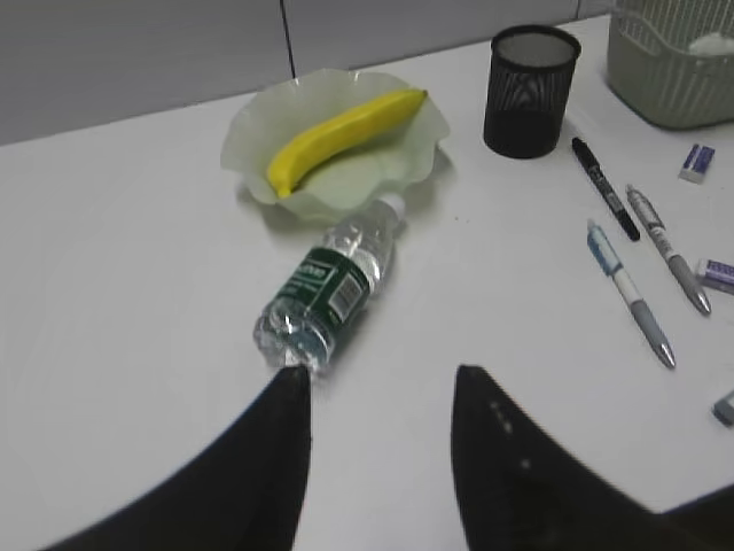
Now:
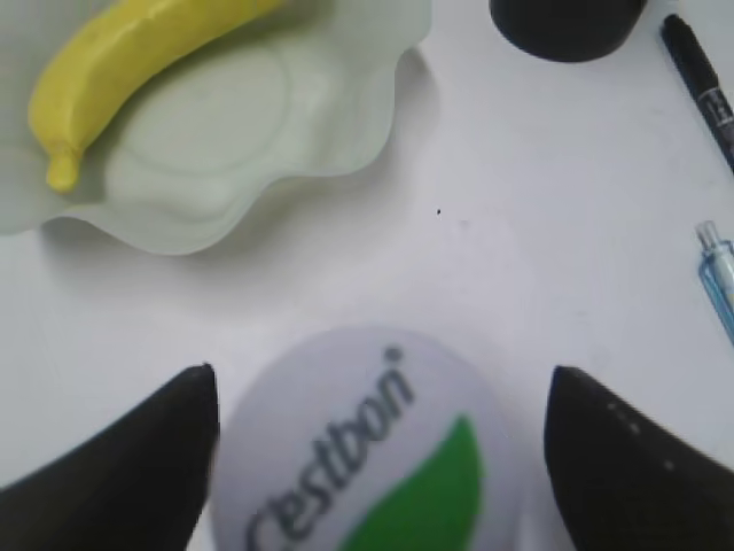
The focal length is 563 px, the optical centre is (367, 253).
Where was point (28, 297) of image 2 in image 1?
[261, 247]
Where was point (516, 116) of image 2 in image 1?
[496, 180]
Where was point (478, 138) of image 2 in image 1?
[476, 188]
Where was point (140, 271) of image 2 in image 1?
[312, 238]
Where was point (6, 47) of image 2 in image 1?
[257, 148]
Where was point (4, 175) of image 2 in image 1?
[262, 190]
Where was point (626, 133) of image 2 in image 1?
[551, 187]
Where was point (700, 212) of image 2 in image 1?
[587, 218]
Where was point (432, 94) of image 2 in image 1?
[454, 171]
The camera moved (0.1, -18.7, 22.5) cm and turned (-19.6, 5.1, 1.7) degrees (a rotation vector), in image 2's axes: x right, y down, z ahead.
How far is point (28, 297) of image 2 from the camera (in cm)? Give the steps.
Same point in image 1: (261, 247)
Lens distortion: small
Without the rotation = (261, 247) rotated by (19.6, -5.1, -1.7) degrees = (196, 48)
Parallax in y = 48 - 297 = -249 px
Pixels from centre = 48 - 253 = -205 px
Depth = (focal length · move down - pixels from centre · move ahead) / parallax = (563 · (-18.7) - (-205) · 22.5) / (-249) = (-10528.1 - (-4612.5)) / (-249) = -5915.6 / (-249) = 23.8 cm
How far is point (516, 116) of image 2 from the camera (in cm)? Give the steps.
Same point in image 1: (496, 180)
Lens distortion: small
Without the rotation = (496, 180) rotated by (19.6, -5.1, -1.7) degrees = (450, -34)
Parallax in y = -34 - 116 = -150 px
Pixels from centre = -34 - 253 = -287 px
Depth = (focal length · move down - pixels from centre · move ahead) / parallax = (563 · (-18.7) - (-287) · 22.5) / (-150) = (-10528.1 - (-6457.5)) / (-150) = -4070.6 / (-150) = 27.1 cm
